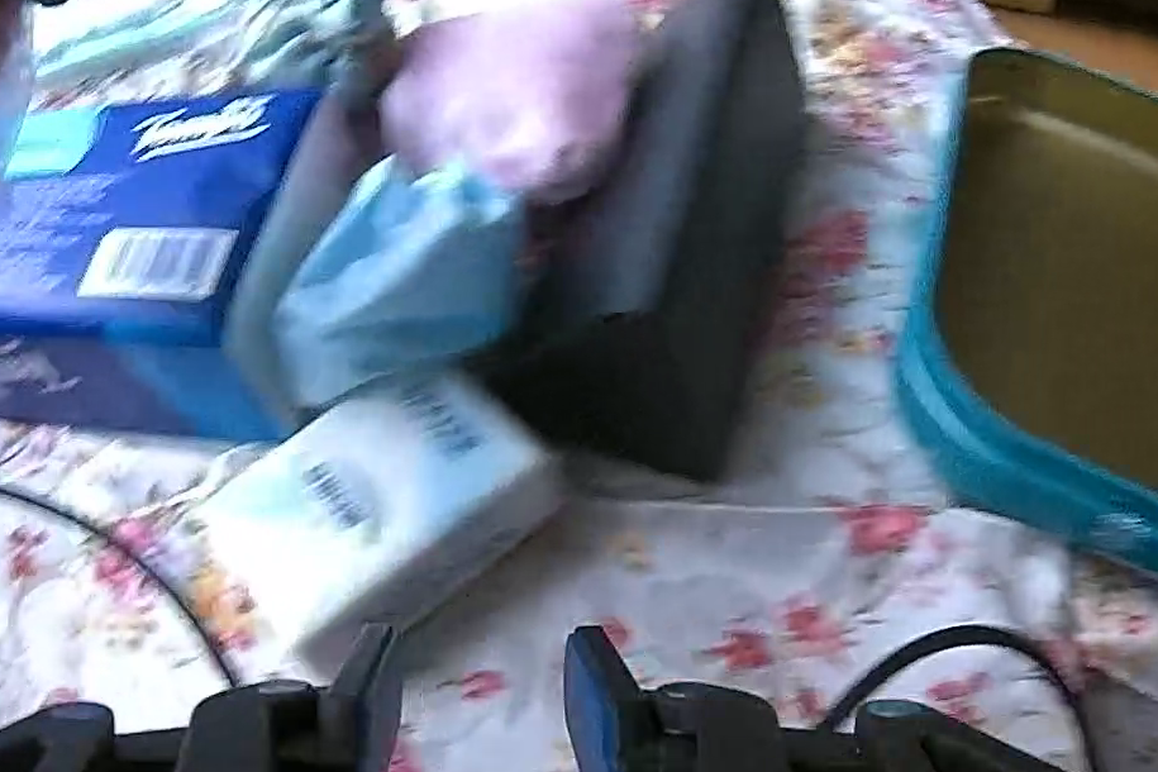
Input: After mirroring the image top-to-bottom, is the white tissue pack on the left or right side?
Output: Left.
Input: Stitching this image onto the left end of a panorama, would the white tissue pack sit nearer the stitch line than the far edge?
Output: No.
